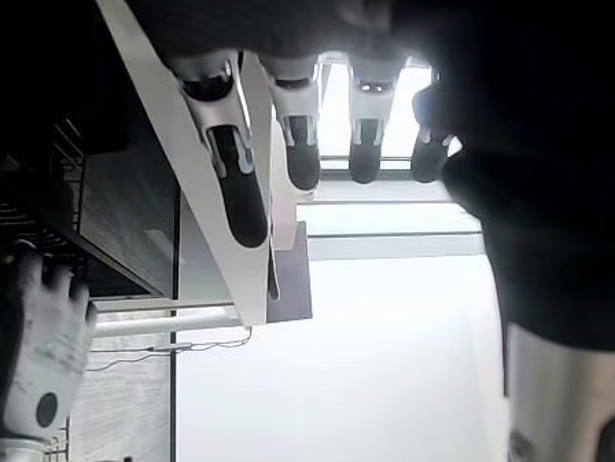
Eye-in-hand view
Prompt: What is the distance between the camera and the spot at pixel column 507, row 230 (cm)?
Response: about 5.8 cm

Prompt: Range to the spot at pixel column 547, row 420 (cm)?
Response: about 6.7 cm

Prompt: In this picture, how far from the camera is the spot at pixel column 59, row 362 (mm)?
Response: about 307 mm

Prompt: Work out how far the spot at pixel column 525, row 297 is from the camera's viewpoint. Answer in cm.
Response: about 6.1 cm

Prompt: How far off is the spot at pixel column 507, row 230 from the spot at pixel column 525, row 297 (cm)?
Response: about 1.1 cm

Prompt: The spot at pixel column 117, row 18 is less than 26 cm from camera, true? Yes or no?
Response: yes

